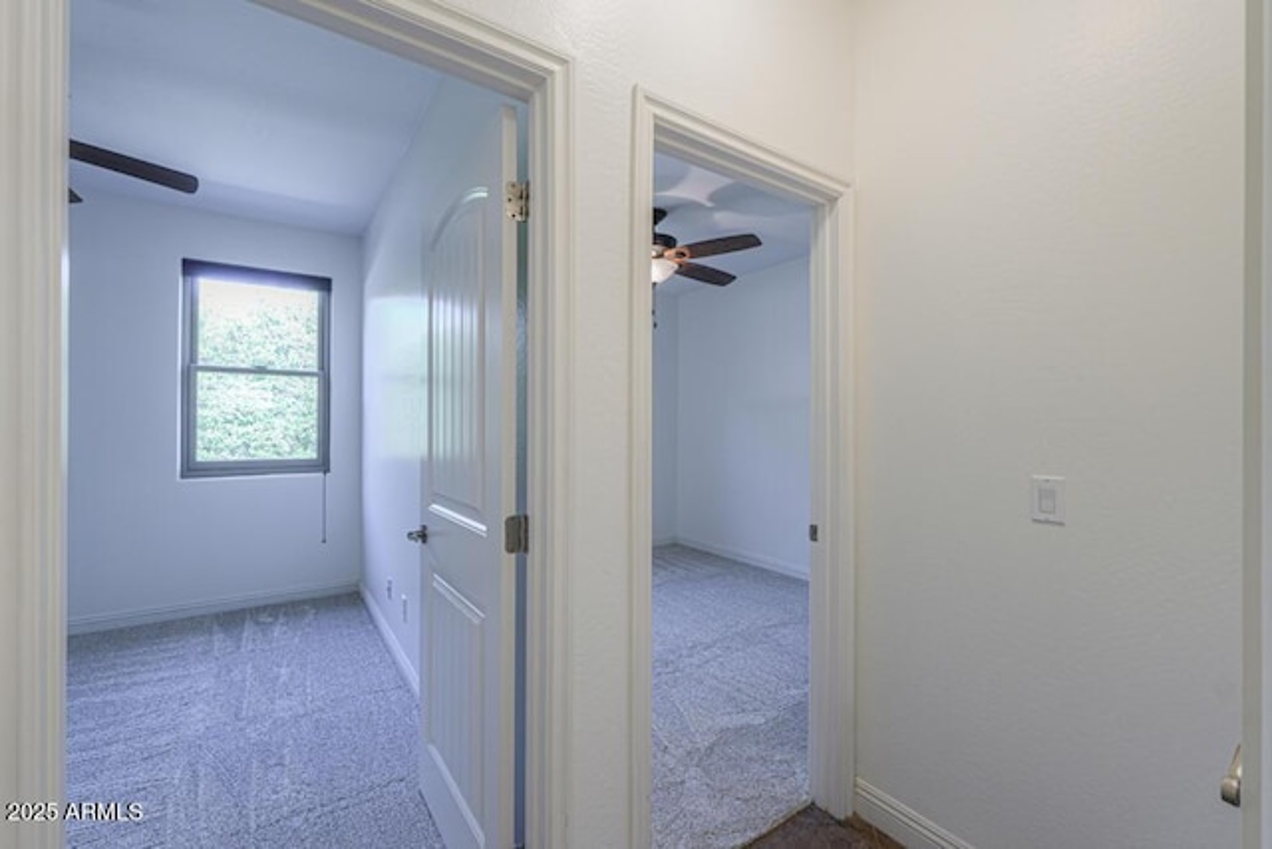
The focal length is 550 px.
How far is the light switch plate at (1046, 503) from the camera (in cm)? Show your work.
Endpoints: (1048, 475), (1048, 524)
True span ~ 12.6 cm
Span in pixels = 524 - 475 = 49 px
Distance = focal length * true span / span in pixels = 550 * 12.6 / 49 = 141.4 cm
